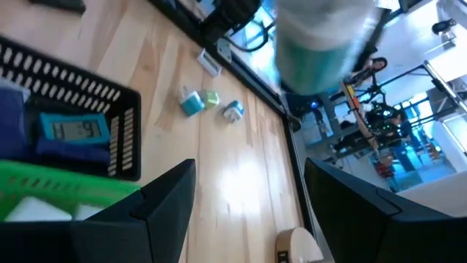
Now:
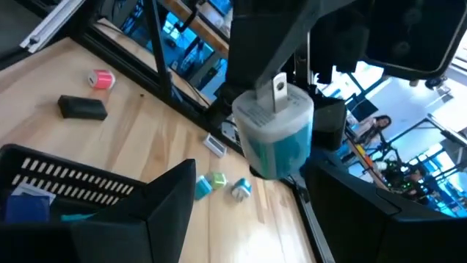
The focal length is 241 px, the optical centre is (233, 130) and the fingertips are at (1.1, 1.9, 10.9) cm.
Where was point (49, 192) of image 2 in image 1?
[22, 87]
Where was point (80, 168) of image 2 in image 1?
[58, 64]
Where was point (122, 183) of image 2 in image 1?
[108, 87]
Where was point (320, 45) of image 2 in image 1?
out of view
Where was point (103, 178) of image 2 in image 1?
[84, 79]
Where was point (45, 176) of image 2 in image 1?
[14, 67]
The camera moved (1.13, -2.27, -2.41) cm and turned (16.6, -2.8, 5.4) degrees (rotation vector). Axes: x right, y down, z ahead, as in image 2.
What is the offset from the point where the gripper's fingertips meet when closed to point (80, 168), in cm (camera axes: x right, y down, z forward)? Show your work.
In image 1: (58, 64)
Lens distortion: small, but the point shifts too little to triangulate reliably
Estimated depth ≈ 26.1 cm
Right of the camera ≈ -16.8 cm
Down from the camera ≈ 4.2 cm
From the fingertips = (right, down, depth) − fingertips = (-16.8, 4.2, 26.1) − (1.1, 1.9, 10.9) = (-17.9, 2.3, 15.2) cm
Between the fingers? no
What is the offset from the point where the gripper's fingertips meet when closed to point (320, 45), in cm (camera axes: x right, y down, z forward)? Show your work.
In image 1: out of view, so can't triangulate
Estimated depth ≈ 14.6 cm
Right of the camera = (x − centre x) × depth ÷ focal length = (320 − 233) × 14.6 ÷ 241 = 5.3 cm
Down from the camera = (y − centre y) × depth ÷ focal length = (45 − 130) × 14.6 ÷ 241 = -5.1 cm
From the fingertips = (right, down, depth) − fingertips = (5.3, -5.1, 14.6) − (1.1, 1.9, 10.9) = (4.2, -7.0, 3.7) cm
Between the fingers? no
